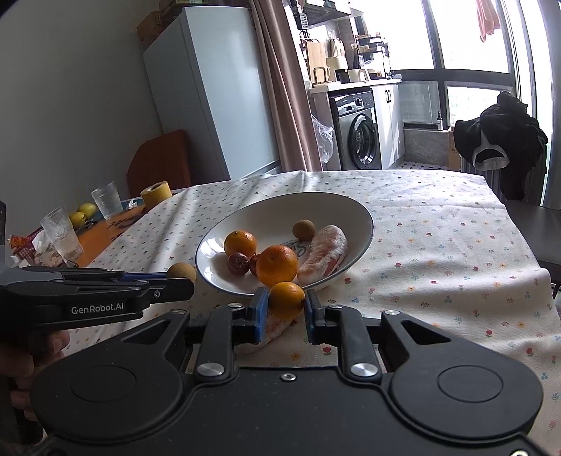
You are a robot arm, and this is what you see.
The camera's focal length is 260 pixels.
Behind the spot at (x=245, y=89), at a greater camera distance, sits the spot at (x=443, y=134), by 1055 millimeters.
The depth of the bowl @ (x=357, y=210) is 312 millimeters.
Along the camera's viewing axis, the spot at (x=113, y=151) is 1152 millimeters out.
